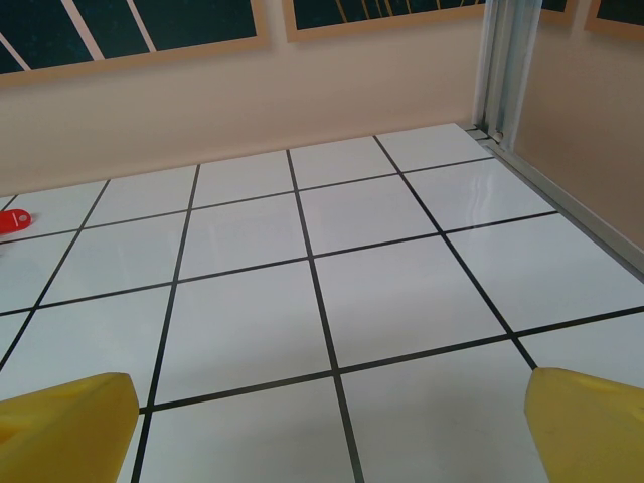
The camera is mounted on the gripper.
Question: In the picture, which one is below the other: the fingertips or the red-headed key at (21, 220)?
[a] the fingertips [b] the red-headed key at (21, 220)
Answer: [a] the fingertips

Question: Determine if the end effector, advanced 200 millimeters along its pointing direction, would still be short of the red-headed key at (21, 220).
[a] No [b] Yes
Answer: [b] Yes

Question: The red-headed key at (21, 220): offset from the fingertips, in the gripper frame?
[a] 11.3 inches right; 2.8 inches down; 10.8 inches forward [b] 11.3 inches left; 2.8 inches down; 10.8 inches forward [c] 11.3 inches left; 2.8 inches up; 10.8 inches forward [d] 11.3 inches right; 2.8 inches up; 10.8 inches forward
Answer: [b] 11.3 inches left; 2.8 inches down; 10.8 inches forward

